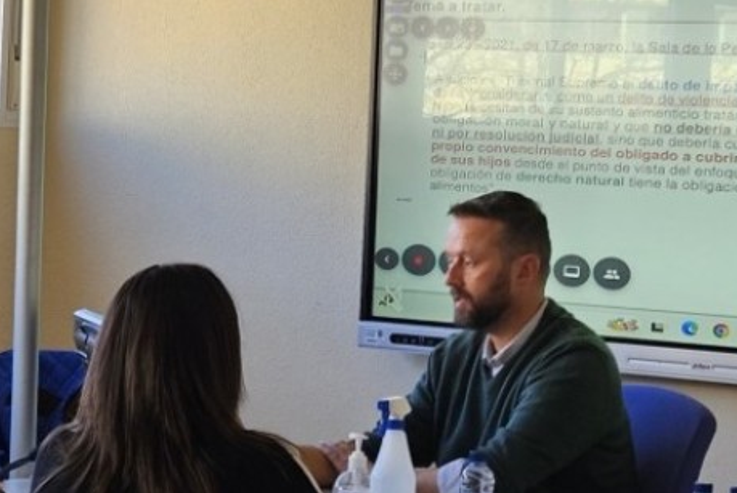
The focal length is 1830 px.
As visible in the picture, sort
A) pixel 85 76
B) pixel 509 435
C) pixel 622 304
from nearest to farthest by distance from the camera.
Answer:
pixel 509 435 < pixel 622 304 < pixel 85 76

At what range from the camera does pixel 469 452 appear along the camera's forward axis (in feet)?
12.2

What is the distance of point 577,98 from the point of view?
4.88 meters

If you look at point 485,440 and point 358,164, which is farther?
point 358,164

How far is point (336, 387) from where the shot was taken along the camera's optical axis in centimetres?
527

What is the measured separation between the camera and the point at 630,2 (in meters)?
4.81

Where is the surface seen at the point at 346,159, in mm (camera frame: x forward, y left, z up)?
(5221, 64, 248)

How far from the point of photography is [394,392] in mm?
5167

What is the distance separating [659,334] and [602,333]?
0.16 metres

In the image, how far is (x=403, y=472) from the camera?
3.06m

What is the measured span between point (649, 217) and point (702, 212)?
0.47ft

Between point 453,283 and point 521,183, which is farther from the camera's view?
point 521,183

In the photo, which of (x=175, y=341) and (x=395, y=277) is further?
(x=395, y=277)

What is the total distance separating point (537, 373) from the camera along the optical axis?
12.0ft

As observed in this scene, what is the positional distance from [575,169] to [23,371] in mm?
1764

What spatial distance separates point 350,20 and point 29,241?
173 cm

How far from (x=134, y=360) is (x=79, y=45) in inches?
135

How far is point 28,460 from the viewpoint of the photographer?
11.8 ft

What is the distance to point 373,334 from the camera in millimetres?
5127

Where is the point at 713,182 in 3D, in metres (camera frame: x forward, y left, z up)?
(4.70, -0.88, 0.16)

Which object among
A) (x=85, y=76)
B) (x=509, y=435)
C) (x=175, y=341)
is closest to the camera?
(x=175, y=341)

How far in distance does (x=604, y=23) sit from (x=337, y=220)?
0.97 metres

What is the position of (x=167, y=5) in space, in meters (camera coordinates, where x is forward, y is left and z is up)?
(5.51, 0.61, 0.73)
